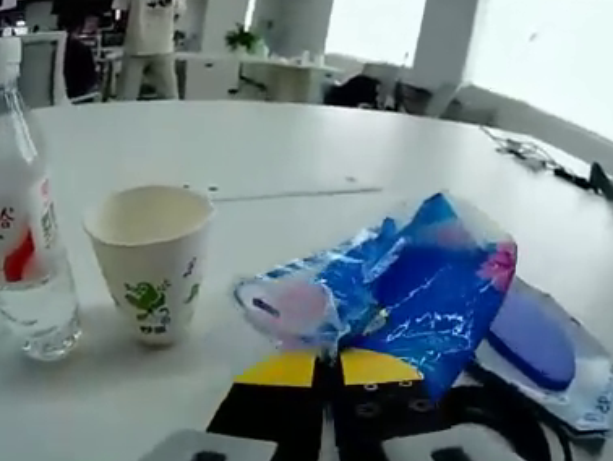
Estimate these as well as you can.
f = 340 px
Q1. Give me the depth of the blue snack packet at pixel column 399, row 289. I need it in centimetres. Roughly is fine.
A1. Close to 15 centimetres.

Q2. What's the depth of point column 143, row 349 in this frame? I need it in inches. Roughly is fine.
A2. Around 7 inches.

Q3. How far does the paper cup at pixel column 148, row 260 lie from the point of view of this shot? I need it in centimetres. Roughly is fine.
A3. Maybe 16 centimetres.

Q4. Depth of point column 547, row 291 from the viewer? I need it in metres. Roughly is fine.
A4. 0.30 metres or so.

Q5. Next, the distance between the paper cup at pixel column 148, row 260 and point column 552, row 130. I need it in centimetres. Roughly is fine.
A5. approx 252 centimetres

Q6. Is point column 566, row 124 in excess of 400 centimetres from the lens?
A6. no

